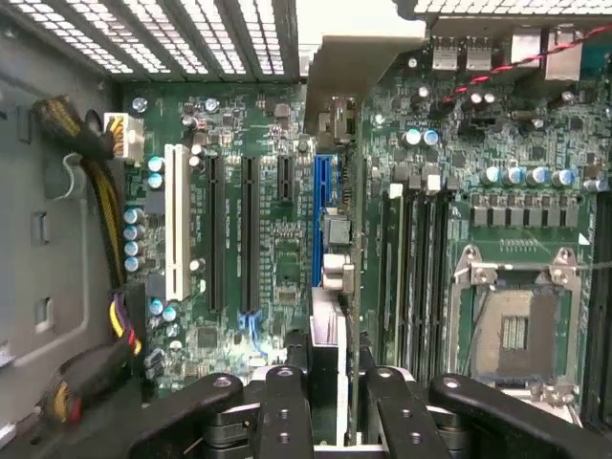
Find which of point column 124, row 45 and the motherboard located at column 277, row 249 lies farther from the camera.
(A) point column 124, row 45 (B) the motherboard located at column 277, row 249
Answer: (B) the motherboard located at column 277, row 249
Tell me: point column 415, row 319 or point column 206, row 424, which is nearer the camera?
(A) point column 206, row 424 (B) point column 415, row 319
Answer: (A) point column 206, row 424
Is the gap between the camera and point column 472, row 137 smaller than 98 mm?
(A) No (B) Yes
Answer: (A) No
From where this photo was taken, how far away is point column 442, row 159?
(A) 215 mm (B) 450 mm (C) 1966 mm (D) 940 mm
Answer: (A) 215 mm
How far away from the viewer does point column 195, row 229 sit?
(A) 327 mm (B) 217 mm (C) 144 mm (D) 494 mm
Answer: (B) 217 mm
